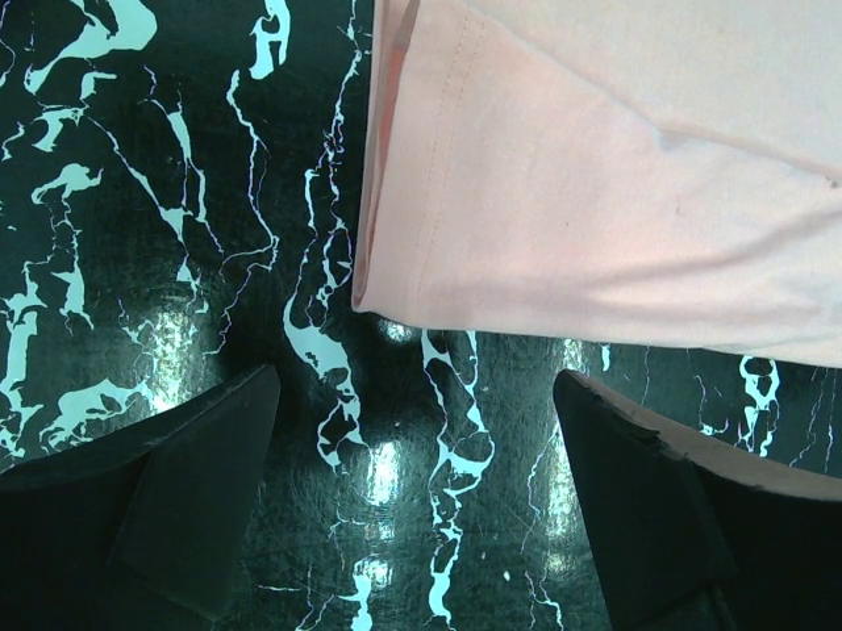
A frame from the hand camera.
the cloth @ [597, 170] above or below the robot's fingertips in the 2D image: above
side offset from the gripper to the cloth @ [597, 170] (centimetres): right by 7.8
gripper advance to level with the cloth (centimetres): 11.4
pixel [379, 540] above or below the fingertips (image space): below
